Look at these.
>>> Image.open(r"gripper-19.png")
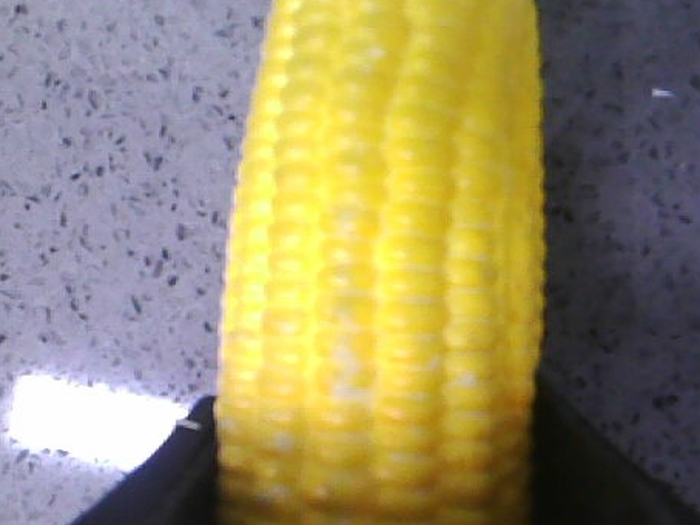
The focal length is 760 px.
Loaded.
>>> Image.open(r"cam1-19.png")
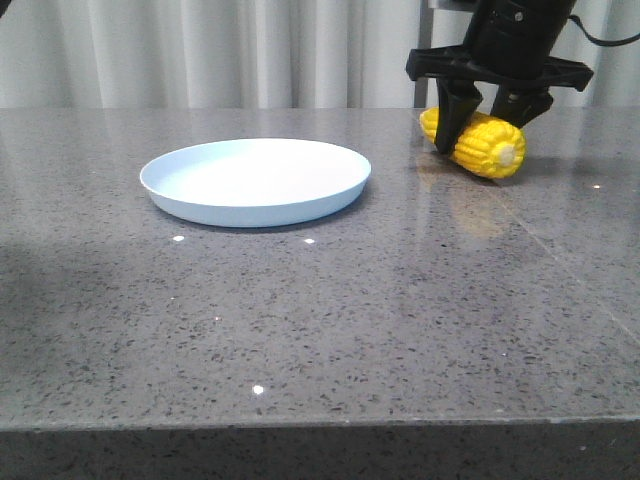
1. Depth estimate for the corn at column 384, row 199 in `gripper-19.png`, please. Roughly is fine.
The depth is 9cm.
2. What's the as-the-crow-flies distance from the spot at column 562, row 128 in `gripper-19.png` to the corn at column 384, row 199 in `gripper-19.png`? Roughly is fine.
Close to 6cm.
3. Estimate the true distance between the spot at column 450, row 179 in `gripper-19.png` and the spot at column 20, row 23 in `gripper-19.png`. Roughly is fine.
My estimate is 10cm.
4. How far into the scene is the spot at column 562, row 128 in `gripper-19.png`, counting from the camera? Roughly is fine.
Maybe 14cm.
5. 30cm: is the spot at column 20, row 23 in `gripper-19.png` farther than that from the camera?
No.
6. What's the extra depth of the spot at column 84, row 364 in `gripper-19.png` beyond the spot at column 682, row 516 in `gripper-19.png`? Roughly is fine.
7cm.
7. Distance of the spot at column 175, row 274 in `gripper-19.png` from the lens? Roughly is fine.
It's roughly 14cm from the lens.
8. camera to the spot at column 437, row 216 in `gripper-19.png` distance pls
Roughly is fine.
I'd say 9cm.
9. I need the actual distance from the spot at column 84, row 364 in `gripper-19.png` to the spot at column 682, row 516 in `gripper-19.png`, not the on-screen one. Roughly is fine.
About 11cm, straight-line.
